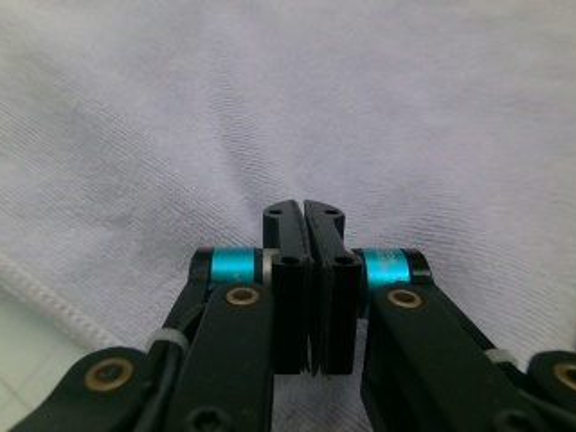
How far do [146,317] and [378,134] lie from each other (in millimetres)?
95

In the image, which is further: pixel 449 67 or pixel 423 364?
pixel 449 67

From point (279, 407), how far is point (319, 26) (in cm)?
14.9

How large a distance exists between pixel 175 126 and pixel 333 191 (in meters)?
0.054

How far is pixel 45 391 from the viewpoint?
3.87 inches

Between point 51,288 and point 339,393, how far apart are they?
7.5cm

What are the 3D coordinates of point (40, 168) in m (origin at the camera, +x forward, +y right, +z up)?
(0.110, -0.073, 0.014)

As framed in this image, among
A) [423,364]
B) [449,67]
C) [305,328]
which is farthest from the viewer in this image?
[449,67]

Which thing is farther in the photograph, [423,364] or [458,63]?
[458,63]

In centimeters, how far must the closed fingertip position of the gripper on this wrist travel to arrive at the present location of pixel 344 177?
2.6

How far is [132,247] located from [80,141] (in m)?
0.043

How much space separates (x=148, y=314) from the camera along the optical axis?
92 mm

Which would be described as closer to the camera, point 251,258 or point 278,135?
point 251,258

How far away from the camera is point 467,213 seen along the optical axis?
11.4cm

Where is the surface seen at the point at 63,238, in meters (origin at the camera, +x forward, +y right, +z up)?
(0.097, -0.058, -0.006)

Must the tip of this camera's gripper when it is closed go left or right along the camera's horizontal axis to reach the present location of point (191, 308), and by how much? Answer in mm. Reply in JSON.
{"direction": "left", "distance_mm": 20}

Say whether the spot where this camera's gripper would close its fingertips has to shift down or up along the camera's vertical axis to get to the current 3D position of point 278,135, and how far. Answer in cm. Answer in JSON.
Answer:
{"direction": "up", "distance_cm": 3.4}

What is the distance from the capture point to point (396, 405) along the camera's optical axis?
0.070 metres

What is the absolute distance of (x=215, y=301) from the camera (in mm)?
69

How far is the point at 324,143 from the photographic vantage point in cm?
13.1

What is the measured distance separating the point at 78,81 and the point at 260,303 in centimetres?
10.6

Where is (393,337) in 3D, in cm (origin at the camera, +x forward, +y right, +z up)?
(6.4, 1.7, -2.0)

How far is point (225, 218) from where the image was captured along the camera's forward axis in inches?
4.18

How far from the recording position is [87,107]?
0.122 metres

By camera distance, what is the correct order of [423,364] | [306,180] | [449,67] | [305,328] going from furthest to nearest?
[449,67], [306,180], [305,328], [423,364]

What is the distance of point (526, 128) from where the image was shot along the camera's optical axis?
14.5cm

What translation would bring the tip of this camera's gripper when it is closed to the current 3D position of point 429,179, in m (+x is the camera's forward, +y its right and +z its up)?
(0.008, 0.041, 0.019)
